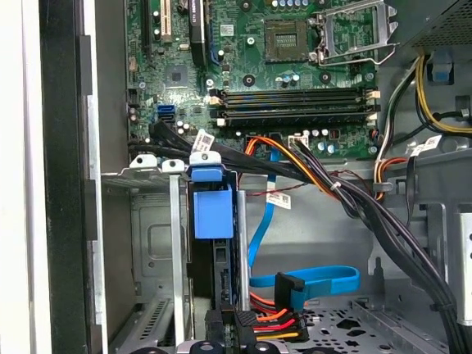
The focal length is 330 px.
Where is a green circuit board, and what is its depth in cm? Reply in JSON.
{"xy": [165, 77], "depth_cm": 32.2}
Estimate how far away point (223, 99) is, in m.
0.31
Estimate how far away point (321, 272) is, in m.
0.21
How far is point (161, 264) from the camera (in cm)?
33.3
